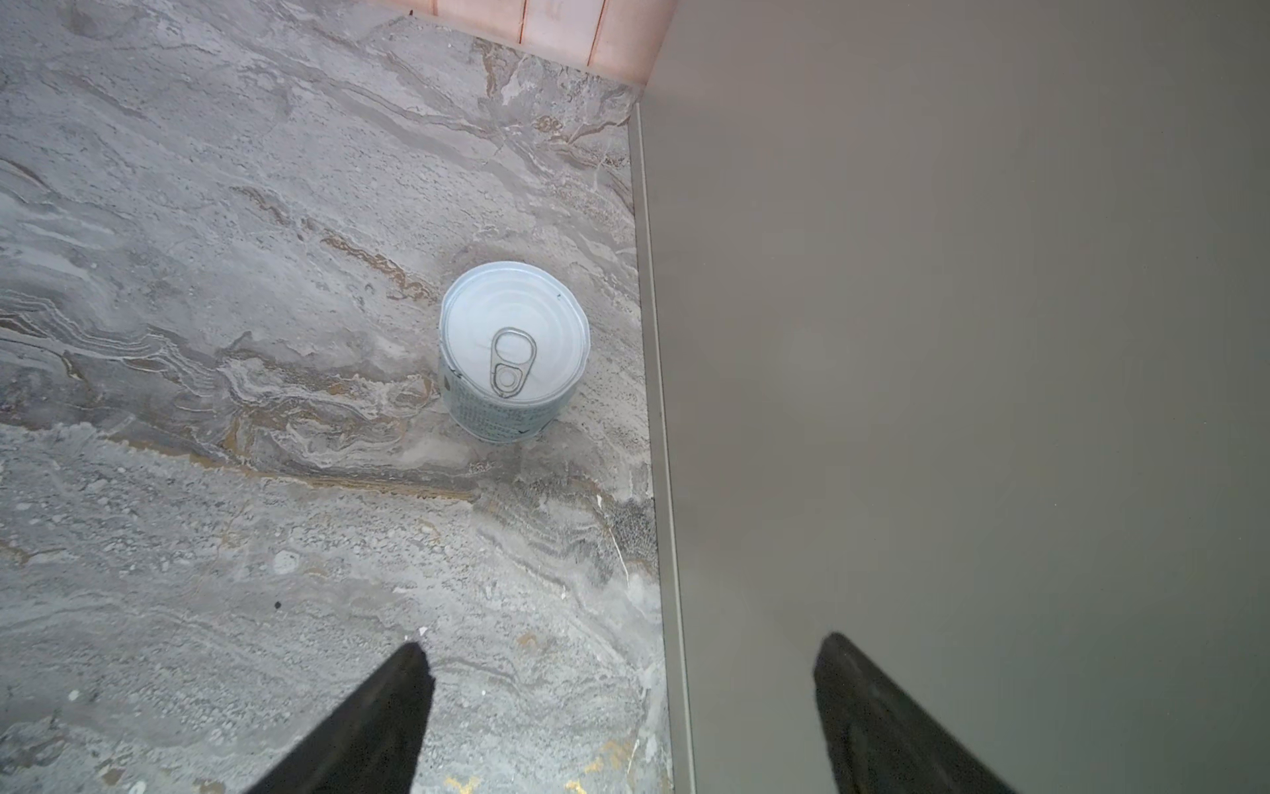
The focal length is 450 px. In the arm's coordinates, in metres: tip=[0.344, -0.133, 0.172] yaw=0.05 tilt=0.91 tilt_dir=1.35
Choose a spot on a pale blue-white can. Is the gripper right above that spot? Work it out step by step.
Pale blue-white can: pixel (513, 350)
Going straight down, the gripper lands at: (517, 636)
Gap right in the picture ≈ -0.021 m
Gap up in the picture ≈ 0.121 m
Picture right, in the arm's axes = (cos(yaw), sin(yaw)) = (cos(0.05), sin(0.05)) = (0.999, 0.050)
Picture up, in the arm's axes = (-sin(yaw), cos(yaw)) = (-0.050, 0.999)
Move = gap right × picture right + gap up × picture up = -0.021 × (0.999, 0.050) + 0.121 × (-0.050, 0.999) = (-0.027, 0.120) m
Goal = tip + move = (0.344, -0.133) + (-0.027, 0.120) = (0.317, -0.013) m
Distance to move = √((-0.027)² + 0.120²) = 0.123 m
Lined up (within 0.02 m)? 0.123 ≥ 0.02, so no
